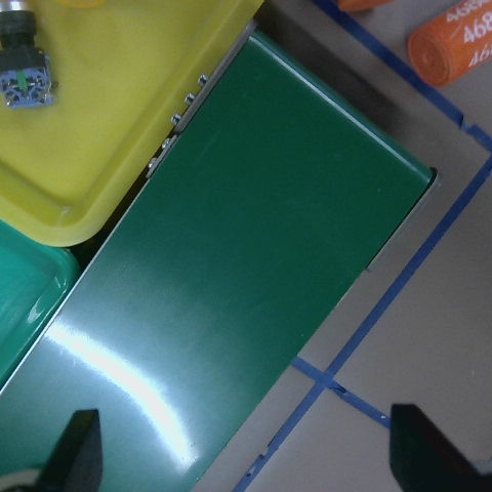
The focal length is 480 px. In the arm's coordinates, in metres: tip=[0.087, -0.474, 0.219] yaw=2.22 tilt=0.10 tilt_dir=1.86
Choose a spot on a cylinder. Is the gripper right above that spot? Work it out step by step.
Cylinder: pixel (463, 38)
Spot straight below the gripper: (204, 300)
Gap right in the image ≈ 0.190 m
Gap up in the image ≈ 0.173 m
Image right, in the arm's axes = (cos(yaw), sin(yaw)) = (cos(2.22), sin(2.22)) = (-0.605, 0.797)
Image up, in the arm's axes = (-sin(yaw), cos(yaw)) = (-0.797, -0.605)
Move = gap right * image right + gap up * image up = 0.190 * (-0.605, 0.797) + 0.173 * (-0.797, -0.605) = (-0.253, 0.047) m
New position = tip + move = (0.087, -0.474) + (-0.253, 0.047) = (-0.166, -0.427) m
Distance to move = sqrt((-0.253)^2 + 0.047^2) = 0.257 m
Lined up (within 0.02 m)? 0.257 >= 0.02, so no
